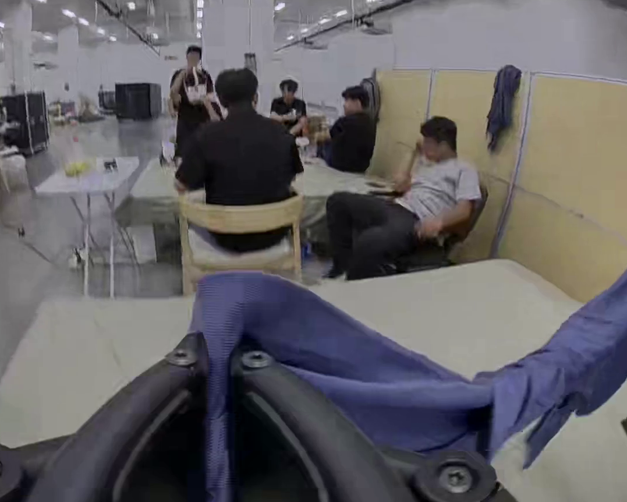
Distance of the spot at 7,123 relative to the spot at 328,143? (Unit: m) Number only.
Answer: 5.49
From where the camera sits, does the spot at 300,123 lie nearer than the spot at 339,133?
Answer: No
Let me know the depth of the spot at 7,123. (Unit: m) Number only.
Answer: 3.64
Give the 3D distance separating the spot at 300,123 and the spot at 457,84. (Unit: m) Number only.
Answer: 2.00
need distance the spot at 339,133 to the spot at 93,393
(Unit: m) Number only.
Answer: 2.61
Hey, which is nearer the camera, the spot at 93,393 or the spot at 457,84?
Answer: spot at 93,393
